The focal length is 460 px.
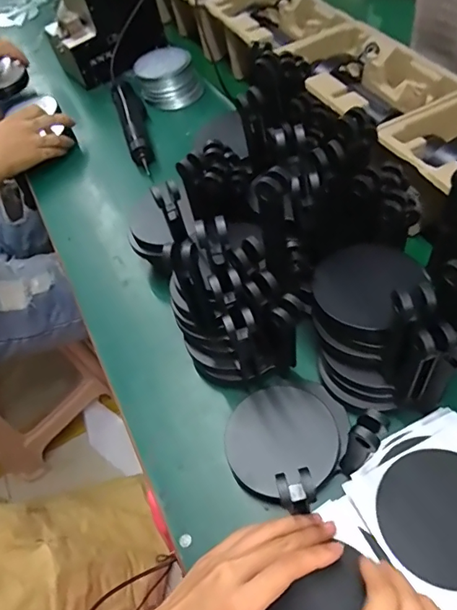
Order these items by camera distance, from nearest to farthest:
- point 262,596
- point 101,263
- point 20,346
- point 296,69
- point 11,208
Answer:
1. point 262,596
2. point 296,69
3. point 101,263
4. point 20,346
5. point 11,208

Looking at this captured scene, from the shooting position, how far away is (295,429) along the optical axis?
1.386 ft

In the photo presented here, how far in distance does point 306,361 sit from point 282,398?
47 mm

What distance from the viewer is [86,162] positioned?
76.4 cm

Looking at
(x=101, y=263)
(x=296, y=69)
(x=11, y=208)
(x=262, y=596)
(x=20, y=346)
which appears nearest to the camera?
(x=262, y=596)

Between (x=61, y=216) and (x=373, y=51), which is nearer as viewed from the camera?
(x=373, y=51)

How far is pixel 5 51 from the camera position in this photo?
83.5cm

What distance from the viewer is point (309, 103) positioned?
507mm

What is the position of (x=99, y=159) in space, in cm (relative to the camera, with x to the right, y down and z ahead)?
(-21.1, -23.7, 75.8)

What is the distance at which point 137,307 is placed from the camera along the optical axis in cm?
55.5

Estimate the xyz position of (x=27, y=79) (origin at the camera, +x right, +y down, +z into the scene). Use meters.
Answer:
(-0.382, -0.428, 0.882)

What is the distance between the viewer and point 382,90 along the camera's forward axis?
0.597 meters

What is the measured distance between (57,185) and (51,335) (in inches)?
10.61

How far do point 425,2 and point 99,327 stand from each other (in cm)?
58.5

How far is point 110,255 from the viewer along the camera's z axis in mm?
608

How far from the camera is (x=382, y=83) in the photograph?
59.8cm

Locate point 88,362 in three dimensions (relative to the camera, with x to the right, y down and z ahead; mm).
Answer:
(-341, 140, 1132)

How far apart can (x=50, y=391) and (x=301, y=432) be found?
3.373 ft

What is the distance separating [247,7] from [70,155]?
1.223 feet

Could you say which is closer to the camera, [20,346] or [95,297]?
[95,297]

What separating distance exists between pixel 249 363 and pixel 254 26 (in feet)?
1.704

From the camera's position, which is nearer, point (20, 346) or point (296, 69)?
point (296, 69)

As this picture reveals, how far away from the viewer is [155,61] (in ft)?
2.581
